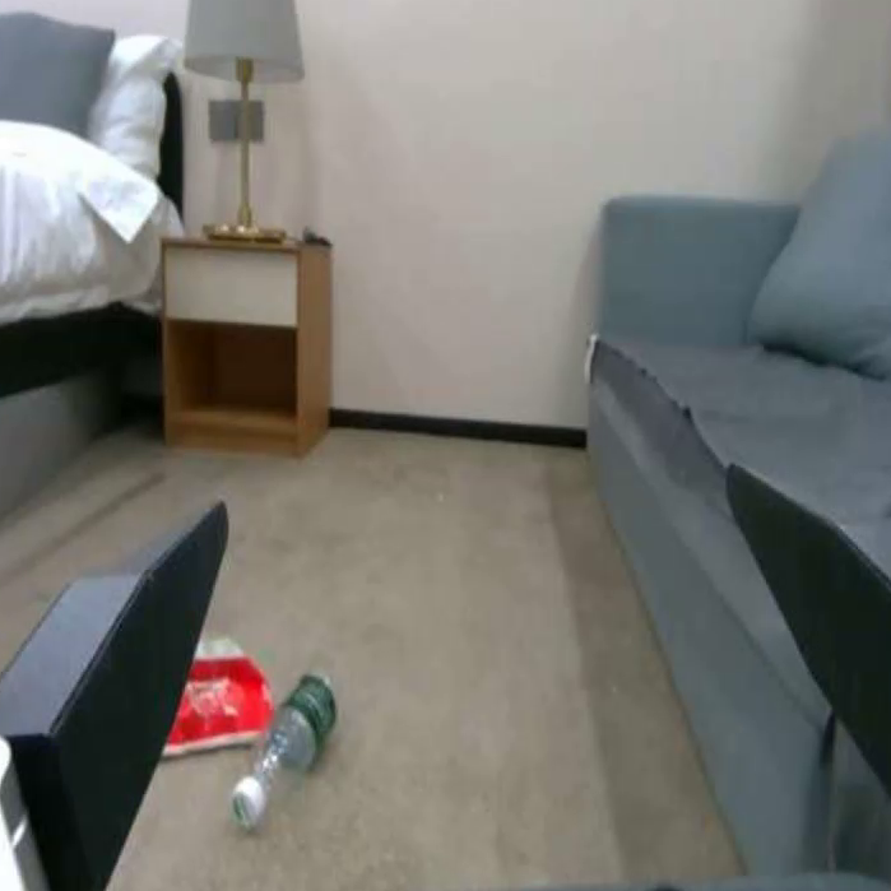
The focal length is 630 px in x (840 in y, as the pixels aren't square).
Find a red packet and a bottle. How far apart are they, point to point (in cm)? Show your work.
Red packet: pixel (218, 713), depth ≈ 73.5 cm
Bottle: pixel (286, 742), depth ≈ 67.6 cm
Difference across the image ≈ 9.3 cm
Depth difference = 73.5 − 67.6 = 5.9 cm
Straight-line distance = √(difference across the image² + depth difference²) = √(9.3² + 5.9²) = 11.0 cm
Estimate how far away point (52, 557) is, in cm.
112.8
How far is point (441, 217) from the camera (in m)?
1.924
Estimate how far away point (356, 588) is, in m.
1.098
